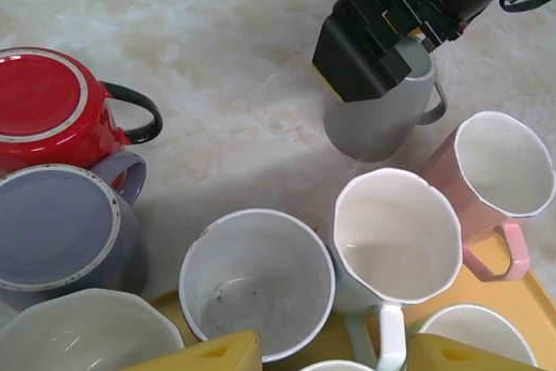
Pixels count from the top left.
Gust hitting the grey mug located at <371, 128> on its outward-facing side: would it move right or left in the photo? left
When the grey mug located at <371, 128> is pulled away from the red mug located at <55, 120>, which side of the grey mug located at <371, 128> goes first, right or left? right
